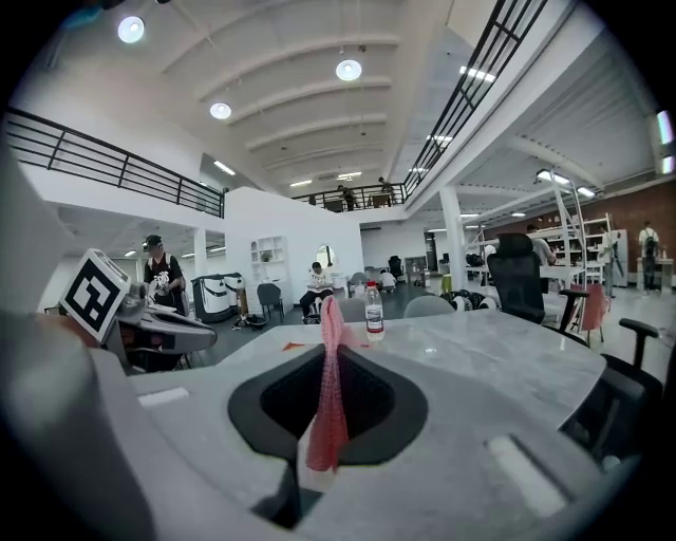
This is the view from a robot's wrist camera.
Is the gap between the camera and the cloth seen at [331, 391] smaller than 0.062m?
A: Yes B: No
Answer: B
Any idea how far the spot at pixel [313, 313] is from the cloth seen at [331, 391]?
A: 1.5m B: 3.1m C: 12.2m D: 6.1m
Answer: B
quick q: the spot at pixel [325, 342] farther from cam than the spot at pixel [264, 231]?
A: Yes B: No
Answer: B
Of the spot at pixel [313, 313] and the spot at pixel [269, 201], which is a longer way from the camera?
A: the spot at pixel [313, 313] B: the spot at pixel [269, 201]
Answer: B
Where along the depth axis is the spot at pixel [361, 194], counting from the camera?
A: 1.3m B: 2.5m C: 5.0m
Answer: C
